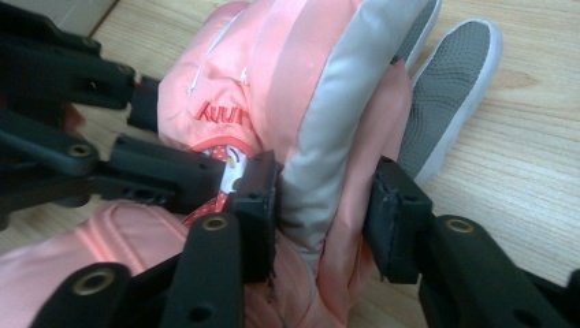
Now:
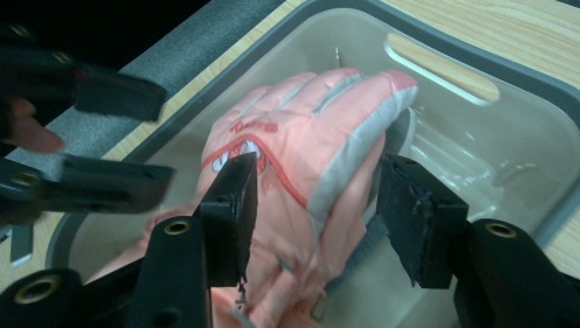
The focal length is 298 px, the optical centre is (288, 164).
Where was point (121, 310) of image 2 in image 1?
on the gripper
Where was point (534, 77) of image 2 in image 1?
out of view
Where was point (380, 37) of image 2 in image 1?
out of view
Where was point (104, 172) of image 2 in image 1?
on the gripper
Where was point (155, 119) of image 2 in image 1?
moved
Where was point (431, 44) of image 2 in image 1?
out of view
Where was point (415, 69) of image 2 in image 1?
out of view
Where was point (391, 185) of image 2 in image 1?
on the gripper
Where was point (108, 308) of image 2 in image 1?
on the gripper
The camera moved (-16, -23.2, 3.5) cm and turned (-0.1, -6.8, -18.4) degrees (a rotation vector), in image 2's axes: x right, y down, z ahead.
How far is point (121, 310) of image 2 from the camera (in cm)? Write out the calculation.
Same point in image 1: it moves with the camera, so can't triangulate
Estimated depth ≈ 6.1 cm
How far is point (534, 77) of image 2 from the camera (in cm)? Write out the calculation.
Same point in image 1: out of view, so can't triangulate
Estimated depth ≈ 15.0 cm
